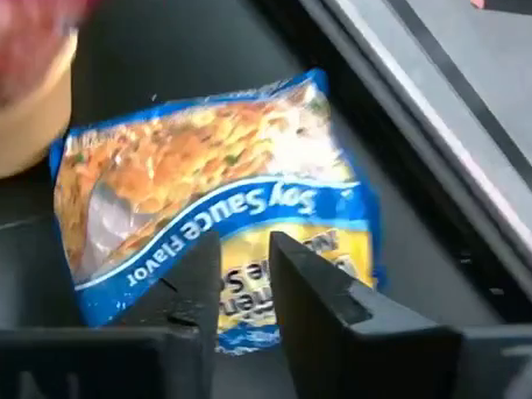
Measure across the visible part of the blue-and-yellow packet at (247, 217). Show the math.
True span ≈ 13.0 cm
Opposite edges: (69, 262), (367, 187)
Span in pixels = √((367 − 69)² + (262 − 187)²) = 307 px
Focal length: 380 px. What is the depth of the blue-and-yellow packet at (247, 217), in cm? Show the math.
Distance = focal length × true span ÷ span in pixels = 380 × 13.0 ÷ 307 = 16.1 cm
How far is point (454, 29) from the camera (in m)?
1.240
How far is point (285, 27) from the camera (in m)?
0.209
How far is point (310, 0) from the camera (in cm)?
20.1
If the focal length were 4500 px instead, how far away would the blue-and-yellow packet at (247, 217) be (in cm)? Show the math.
Distance = focal length × true span ÷ span in pixels = 4500 × 13.0 ÷ 307 = 190.6 cm
